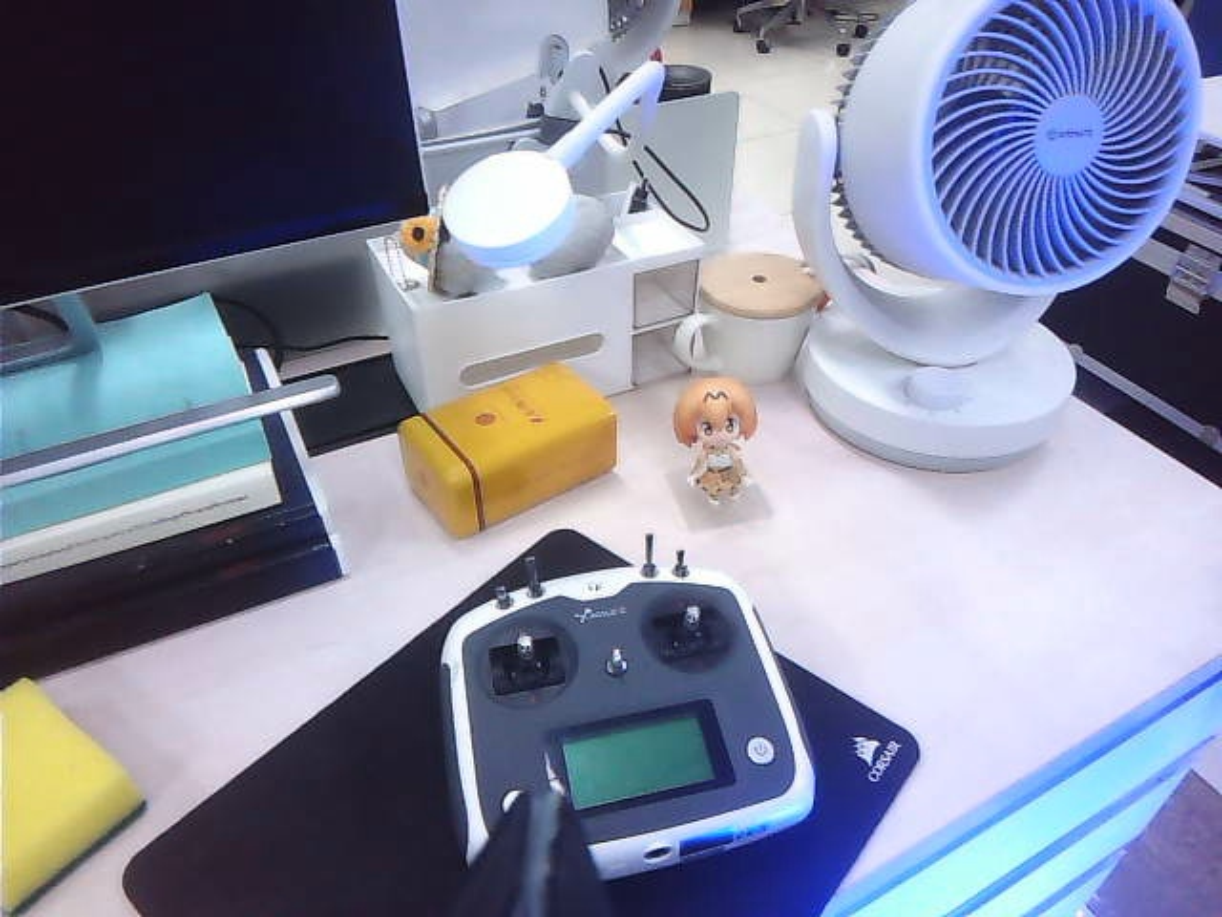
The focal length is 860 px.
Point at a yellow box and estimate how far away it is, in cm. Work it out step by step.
Position in the image: (506, 446)
Edge pixels: (411, 488), (611, 407)
Apparent span = sqrt((611 - 411)^2 + (488 - 407)^2) = 216 px
Physical span ≈ 15.3 cm
Distance from the camera = focal length * physical span / apparent span = 860 * 15.3 / 216 = 60.9 cm
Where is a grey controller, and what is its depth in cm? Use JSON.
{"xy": [621, 709], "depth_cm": 43.1}
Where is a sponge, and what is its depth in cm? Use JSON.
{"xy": [56, 791], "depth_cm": 42.0}
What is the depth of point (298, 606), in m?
0.551
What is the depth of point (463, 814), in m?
0.403
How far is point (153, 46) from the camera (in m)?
0.450
